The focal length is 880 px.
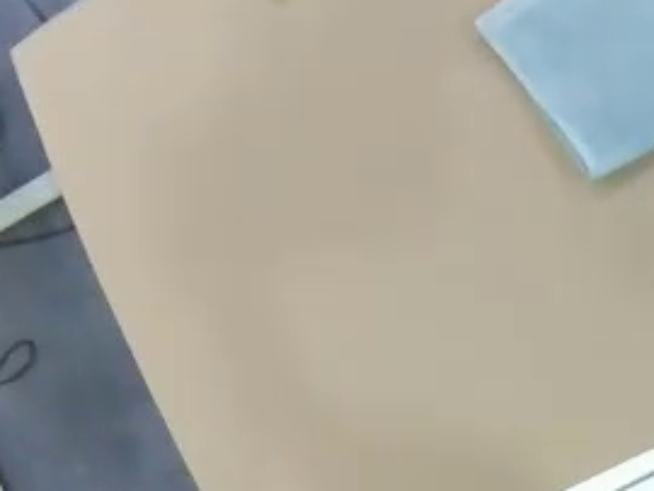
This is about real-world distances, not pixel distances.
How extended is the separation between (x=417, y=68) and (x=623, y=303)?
0.26 m

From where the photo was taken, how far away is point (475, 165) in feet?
2.38

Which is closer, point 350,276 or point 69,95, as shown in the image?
point 350,276

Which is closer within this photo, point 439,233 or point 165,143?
point 439,233

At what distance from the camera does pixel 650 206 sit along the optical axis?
27.23 inches

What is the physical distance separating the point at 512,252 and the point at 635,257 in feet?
0.34

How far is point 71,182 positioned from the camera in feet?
2.64

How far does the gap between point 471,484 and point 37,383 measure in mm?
1336

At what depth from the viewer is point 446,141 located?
2.400ft

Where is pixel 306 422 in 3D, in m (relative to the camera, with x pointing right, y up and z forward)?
(-0.019, -0.150, 0.744)

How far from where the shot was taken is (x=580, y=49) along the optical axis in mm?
711

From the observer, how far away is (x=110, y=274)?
2.594 ft

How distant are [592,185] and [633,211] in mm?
41

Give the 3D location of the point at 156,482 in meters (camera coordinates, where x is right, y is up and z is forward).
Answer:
(-0.361, -0.477, 1.747)

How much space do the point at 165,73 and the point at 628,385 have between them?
492 millimetres

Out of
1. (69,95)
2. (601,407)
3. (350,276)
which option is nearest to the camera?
(601,407)

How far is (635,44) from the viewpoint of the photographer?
701 mm

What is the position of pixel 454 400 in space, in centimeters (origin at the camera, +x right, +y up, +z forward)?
(10.5, -12.9, 71.8)

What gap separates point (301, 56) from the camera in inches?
30.06

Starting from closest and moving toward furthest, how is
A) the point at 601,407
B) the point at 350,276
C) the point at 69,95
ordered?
1. the point at 601,407
2. the point at 350,276
3. the point at 69,95

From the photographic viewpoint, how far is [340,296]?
74.4 centimetres

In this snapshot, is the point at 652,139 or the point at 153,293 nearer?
the point at 652,139

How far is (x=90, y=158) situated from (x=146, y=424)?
1063mm
